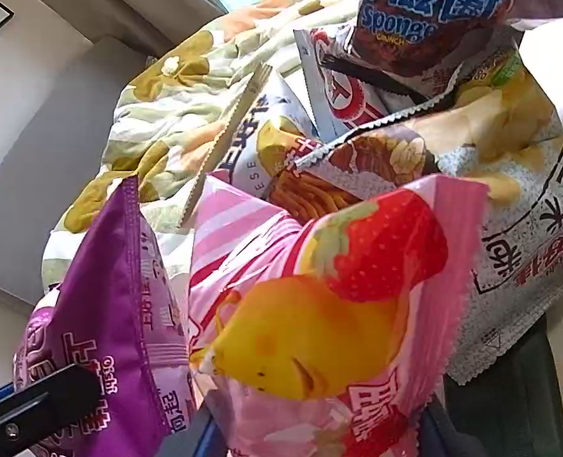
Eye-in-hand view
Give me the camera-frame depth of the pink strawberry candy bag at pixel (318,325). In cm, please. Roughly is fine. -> 8
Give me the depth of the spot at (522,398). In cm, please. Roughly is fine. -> 12
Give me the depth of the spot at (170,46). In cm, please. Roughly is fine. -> 153
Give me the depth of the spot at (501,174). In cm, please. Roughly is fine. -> 13
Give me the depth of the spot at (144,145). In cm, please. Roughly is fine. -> 107
